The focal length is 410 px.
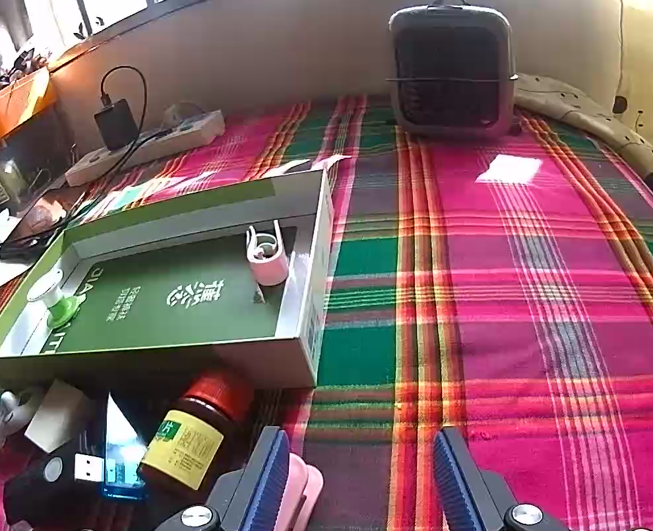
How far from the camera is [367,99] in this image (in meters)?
0.52

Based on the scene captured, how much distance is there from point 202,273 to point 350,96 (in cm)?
38.8

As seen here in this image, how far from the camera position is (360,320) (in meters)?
0.21

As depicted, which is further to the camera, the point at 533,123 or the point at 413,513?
the point at 533,123

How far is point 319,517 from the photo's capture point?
131mm

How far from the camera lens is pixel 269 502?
8.5 cm

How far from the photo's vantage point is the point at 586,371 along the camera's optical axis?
0.15 m

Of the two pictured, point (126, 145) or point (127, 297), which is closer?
point (127, 297)

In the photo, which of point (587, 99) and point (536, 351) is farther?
point (587, 99)

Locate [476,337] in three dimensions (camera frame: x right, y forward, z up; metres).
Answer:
(0.072, 0.184, -0.033)

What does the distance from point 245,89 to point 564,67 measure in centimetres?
45.6

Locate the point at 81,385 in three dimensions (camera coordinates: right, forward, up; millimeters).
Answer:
(-144, 197, -62)

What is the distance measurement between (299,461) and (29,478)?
14.2 cm

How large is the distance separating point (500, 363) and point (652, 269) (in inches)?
5.36

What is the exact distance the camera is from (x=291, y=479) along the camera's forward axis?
122 millimetres

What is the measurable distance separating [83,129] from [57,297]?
1.819ft

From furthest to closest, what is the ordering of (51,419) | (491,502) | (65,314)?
1. (65,314)
2. (51,419)
3. (491,502)

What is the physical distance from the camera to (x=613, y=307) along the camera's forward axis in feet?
0.59

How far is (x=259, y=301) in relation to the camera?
0.758ft

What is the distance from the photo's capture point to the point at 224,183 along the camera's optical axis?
37.3 centimetres

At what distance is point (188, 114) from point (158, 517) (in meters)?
0.54

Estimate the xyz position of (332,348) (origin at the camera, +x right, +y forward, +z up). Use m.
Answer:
(0.003, 0.196, -0.040)

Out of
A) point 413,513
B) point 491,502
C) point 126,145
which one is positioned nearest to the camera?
point 491,502
